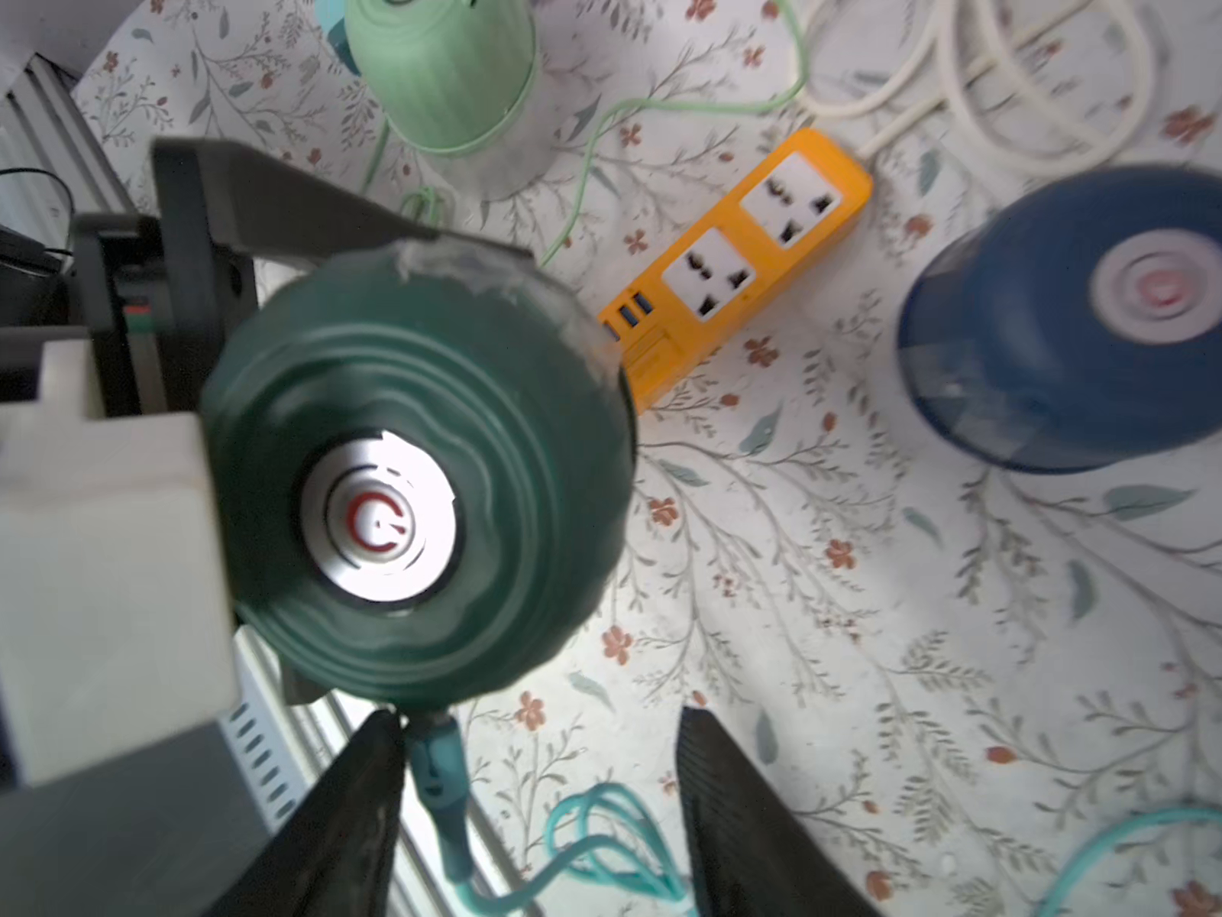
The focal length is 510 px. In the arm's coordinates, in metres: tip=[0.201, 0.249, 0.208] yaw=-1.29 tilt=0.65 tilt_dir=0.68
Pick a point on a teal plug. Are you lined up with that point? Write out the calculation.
Teal plug: pixel (437, 766)
Spot straight below the gripper: (645, 596)
Error right in the picture ~ -0.019 m
Error up in the picture ~ -0.004 m
Picture right, in the arm's axes = (cos(yaw), sin(yaw)) = (cos(-1.29), sin(-1.29)) = (0.277, -0.961)
Picture up, in the arm's axes = (-sin(yaw), cos(yaw)) = (0.961, 0.277)
Move = error right * picture right + error up * picture up = -0.019 * (0.277, -0.961) + (-0.004) * (0.961, 0.277) = (-0.009, 0.017) m
Goal = tip + move = (0.201, 0.249) + (-0.009, 0.017) = (0.192, 0.266) m
Length of the move = sqrt((-0.009)**2 + 0.017**2) = 0.019 m
Lined up (within 0.02 m)? 0.019 < 0.02, so yes
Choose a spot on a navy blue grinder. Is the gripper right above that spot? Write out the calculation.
Navy blue grinder: pixel (1099, 318)
Spot straight below the gripper: (645, 596)
Error right in the picture ~ 0.140 m
Error up in the picture ~ 0.093 m
Picture right, in the arm's axes = (cos(yaw), sin(yaw)) = (cos(-1.29), sin(-1.29)) = (0.277, -0.961)
Picture up, in the arm's axes = (-sin(yaw), cos(yaw)) = (0.961, 0.277)
Move = error right * picture right + error up * picture up = 0.140 * (0.277, -0.961) + 0.093 * (0.961, 0.277) = (0.128, -0.109) m
Goal = tip + move = (0.201, 0.249) + (0.128, -0.109) = (0.329, 0.140) m
Length of the move = sqrt(0.128**2 + (-0.109)**2) = 0.168 m
Lined up (within 0.02 m)? 0.168 >= 0.02, so no
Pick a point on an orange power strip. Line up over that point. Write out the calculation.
Orange power strip: pixel (742, 262)
Spot straight below the gripper: (645, 596)
Error right in the picture ~ 0.055 m
Error up in the picture ~ 0.158 m
Picture right, in the arm's axes = (cos(yaw), sin(yaw)) = (cos(-1.29), sin(-1.29)) = (0.277, -0.961)
Picture up, in the arm's axes = (-sin(yaw), cos(yaw)) = (0.961, 0.277)
Move = error right * picture right + error up * picture up = 0.055 * (0.277, -0.961) + 0.158 * (0.961, 0.277) = (0.167, -0.009) m
Goal = tip + move = (0.201, 0.249) + (0.167, -0.009) = (0.368, 0.240) m
Length of the move = sqrt(0.167**2 + (-0.009)**2) = 0.167 m
Lined up to begin with (within 0.02 m)? 0.167 >= 0.02, so no
